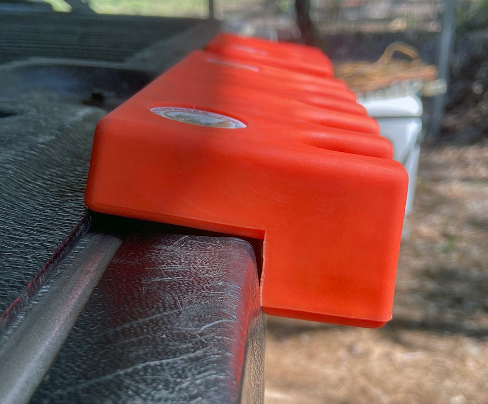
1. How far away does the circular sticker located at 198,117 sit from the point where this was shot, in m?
Roughly 0.34 m
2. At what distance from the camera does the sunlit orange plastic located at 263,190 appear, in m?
Roughly 0.30 m
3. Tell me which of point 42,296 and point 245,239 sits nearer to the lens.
Point 42,296
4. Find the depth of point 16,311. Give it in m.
Roughly 0.26 m
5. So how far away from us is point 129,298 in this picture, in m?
Roughly 0.27 m
